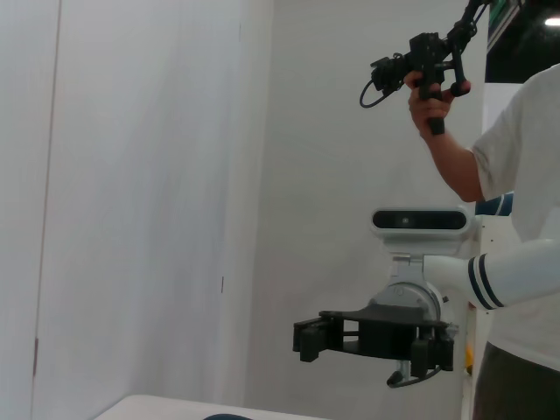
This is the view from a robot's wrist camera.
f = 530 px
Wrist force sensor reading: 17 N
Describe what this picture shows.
A person in a pale shirt holds up a black handheld device beside a white robot arm with a black gripper, in front of plain pale walls.
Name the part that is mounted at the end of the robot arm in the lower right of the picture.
A black gripper
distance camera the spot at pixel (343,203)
roughly 5.1 ft
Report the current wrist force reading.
The wrist force sensor reads 17 N.
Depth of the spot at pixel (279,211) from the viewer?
roughly 5.1 ft
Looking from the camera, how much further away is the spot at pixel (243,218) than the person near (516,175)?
roughly 1.3 ft
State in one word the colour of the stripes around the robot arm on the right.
Black
